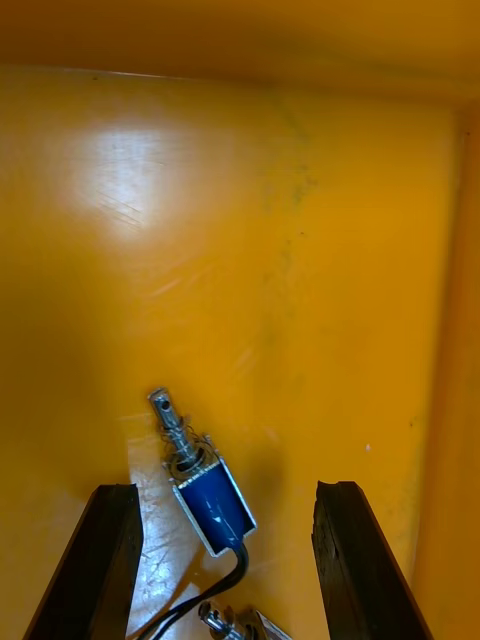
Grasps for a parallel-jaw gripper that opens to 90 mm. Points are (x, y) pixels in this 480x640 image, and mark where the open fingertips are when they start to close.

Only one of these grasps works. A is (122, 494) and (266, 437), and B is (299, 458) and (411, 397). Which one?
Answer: A

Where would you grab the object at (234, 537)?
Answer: [[151, 532], [265, 460]]

